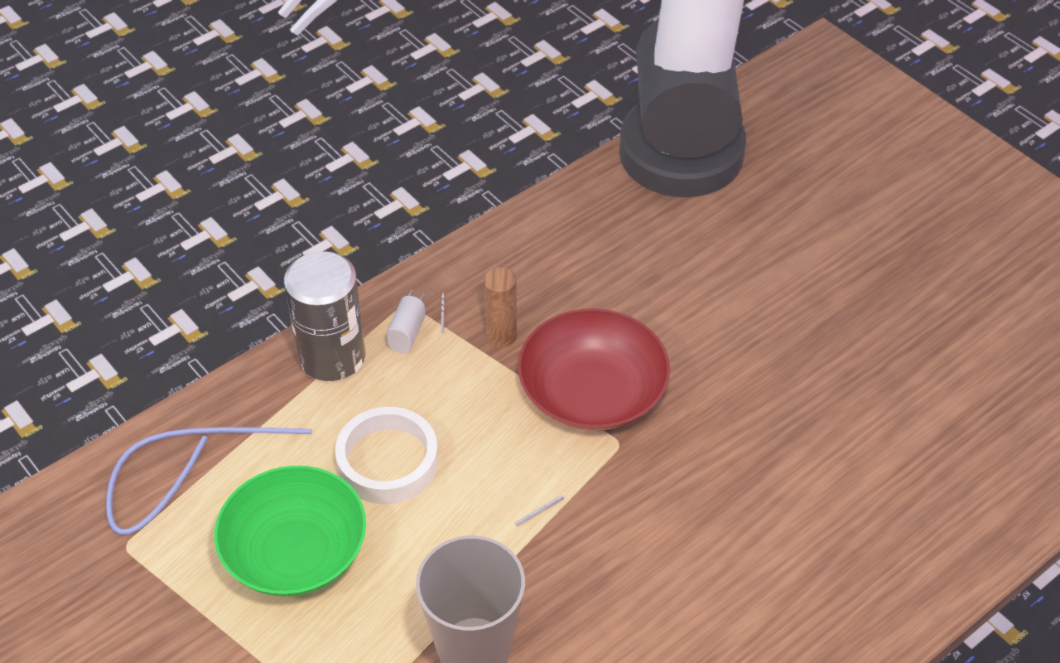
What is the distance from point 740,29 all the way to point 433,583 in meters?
2.032

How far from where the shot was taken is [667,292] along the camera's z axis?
1607 mm

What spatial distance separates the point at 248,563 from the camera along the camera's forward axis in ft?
4.557

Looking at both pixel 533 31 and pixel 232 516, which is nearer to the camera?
pixel 232 516

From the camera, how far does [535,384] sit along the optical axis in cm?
150.9

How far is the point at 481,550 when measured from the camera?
1.297 m

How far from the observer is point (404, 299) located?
5.095ft

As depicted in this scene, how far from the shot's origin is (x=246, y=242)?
8.961 feet

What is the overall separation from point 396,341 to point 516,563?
13.48 inches

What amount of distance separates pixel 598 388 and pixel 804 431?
7.88 inches

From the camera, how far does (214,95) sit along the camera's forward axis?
297.5cm

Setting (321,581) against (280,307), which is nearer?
(321,581)

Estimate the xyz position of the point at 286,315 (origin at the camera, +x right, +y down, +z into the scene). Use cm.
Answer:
(-40.6, -2.7, 262.4)

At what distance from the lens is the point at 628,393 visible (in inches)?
59.69

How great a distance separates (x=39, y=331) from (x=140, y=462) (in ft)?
4.009

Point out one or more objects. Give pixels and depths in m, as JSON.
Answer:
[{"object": "can", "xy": [325, 316], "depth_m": 1.451}]

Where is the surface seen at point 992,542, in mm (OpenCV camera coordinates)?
(415, 189, 1415)

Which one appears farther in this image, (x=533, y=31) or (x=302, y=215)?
(x=533, y=31)
